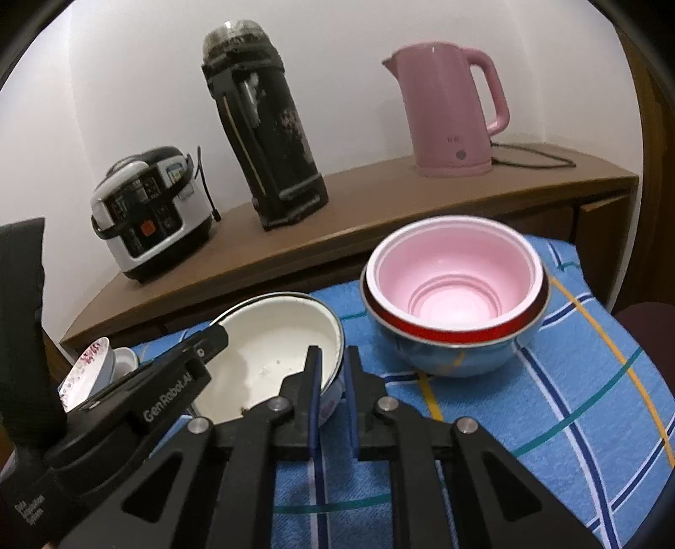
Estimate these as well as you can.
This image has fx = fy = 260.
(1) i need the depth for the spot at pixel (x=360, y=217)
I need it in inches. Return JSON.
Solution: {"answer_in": 11.7}
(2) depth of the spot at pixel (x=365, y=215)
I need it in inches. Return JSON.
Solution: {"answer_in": 11.7}
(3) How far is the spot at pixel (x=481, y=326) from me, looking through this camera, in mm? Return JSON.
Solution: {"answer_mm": 108}
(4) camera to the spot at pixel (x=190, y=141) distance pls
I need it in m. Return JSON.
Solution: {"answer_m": 0.518}
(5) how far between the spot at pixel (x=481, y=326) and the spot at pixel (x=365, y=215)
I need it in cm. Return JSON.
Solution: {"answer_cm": 22.0}
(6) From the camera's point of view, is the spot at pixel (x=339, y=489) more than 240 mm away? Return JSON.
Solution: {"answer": false}
